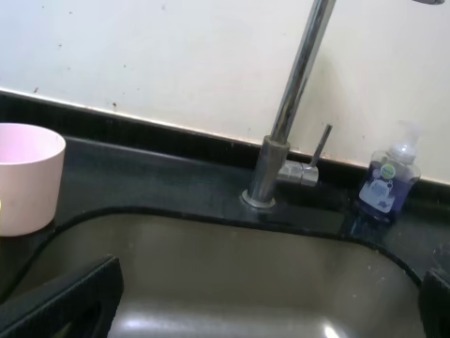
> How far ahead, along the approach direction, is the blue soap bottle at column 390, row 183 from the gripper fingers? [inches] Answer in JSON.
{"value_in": 13.4}
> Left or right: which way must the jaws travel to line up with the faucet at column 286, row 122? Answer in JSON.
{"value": "right"}
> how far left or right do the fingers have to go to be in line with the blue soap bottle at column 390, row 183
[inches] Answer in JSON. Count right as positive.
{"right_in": 7.1}
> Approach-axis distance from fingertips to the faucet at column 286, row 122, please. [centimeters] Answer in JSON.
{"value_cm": 29.5}
